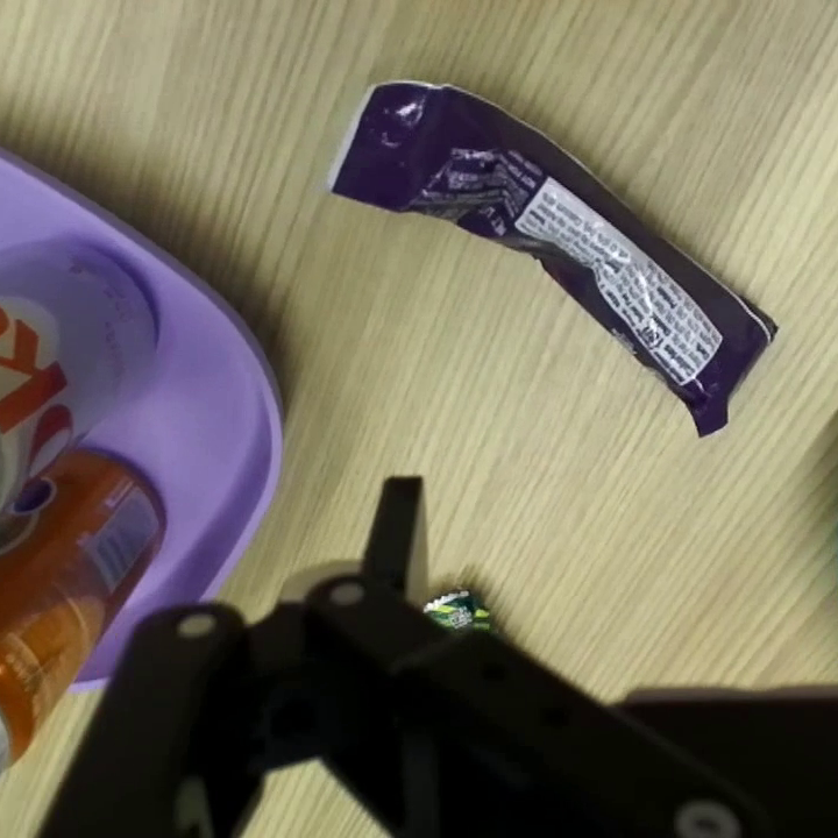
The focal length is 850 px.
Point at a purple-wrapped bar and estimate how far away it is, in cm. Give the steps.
Location: (559, 234)
Edge pixels: (359, 111), (751, 370)
Apparent size = √((751 - 359)² + (370 - 111)²) = 470 px
Real size ≈ 13.7 cm
Distance = focal length × real size / apparent size = 850 × 13.7 / 470 = 24.8 cm
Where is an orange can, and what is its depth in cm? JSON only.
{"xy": [12, 606], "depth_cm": 23.2}
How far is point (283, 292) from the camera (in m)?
0.279
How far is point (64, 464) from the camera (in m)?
0.288
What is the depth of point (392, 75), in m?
0.250
